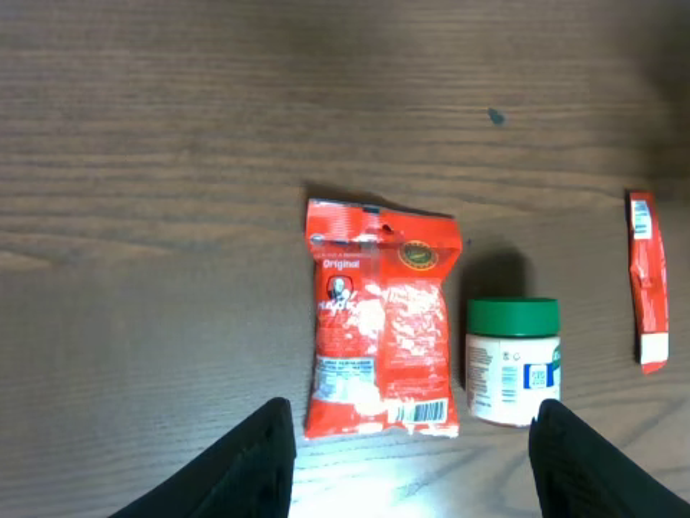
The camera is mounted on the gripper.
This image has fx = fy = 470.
A hand sweeping in sideways from the right side of the frame would come level with which one first, the green ribbed lid or the thin red crinkly packet at pixel (384, 251)?

The green ribbed lid

Switching this landscape shot to portrait by rotating it 90 degrees to the left, is the barcode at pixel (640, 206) below or above the green ribbed lid?

Above

To separate the barcode from the thin red crinkly packet at pixel (384, 251) by inserting the gripper between them, on which side of the thin red crinkly packet at pixel (384, 251) does it enter in the image, right or left?

Right

Sweeping upward from the bottom border of the picture, would the barcode be reached after the green ribbed lid?

Yes

